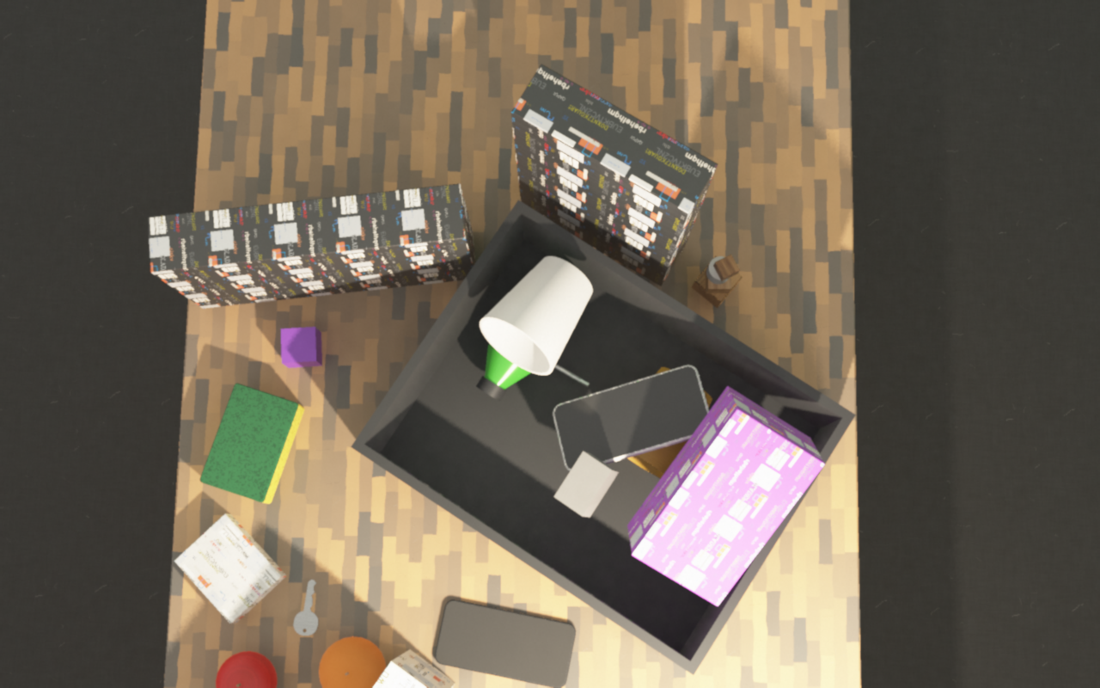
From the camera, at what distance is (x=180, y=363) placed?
7.679 feet

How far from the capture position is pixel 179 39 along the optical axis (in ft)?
7.99

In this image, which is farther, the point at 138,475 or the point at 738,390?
the point at 138,475

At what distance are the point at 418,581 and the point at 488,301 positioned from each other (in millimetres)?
310

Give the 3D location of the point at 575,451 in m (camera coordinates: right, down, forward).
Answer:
(0.026, 0.109, 1.348)

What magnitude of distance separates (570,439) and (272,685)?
1.294 ft

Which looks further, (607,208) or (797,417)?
(797,417)

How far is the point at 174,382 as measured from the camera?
2335 mm

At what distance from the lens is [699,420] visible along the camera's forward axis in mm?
1326

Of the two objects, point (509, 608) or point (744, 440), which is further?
point (509, 608)

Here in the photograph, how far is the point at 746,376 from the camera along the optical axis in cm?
141.4

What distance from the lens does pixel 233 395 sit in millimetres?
1406

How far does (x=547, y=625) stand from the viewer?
4.582ft

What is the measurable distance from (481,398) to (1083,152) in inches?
57.36

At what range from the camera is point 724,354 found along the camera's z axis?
138.4cm

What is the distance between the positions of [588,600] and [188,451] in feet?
1.54

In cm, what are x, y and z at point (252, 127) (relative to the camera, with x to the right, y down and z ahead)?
(-33.3, -24.2, 149.3)
